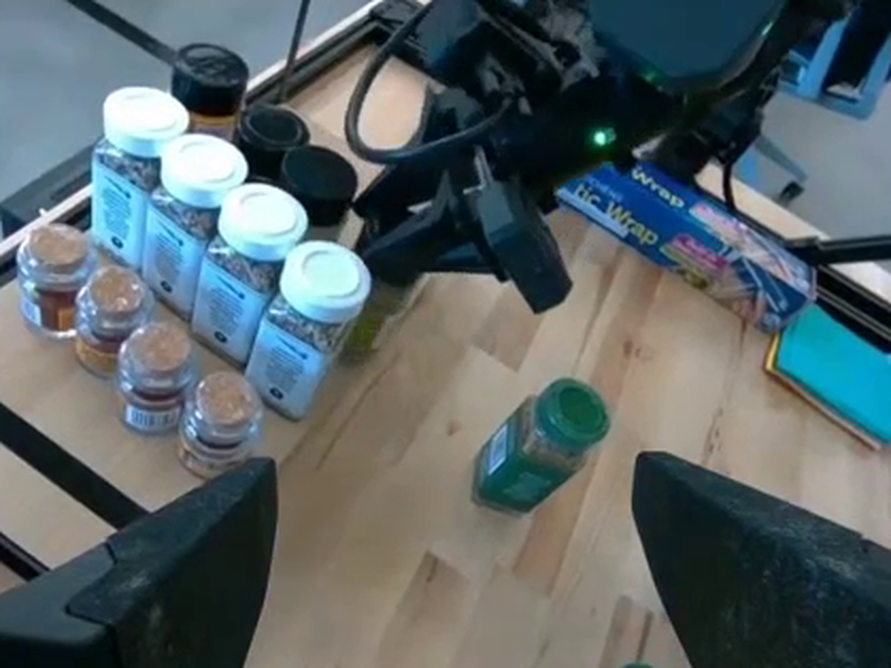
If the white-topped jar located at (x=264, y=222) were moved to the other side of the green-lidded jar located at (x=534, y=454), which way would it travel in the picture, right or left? right
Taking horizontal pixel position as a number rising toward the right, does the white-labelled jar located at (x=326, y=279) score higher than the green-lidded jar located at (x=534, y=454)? no
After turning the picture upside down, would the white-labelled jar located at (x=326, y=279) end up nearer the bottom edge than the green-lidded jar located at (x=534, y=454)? yes
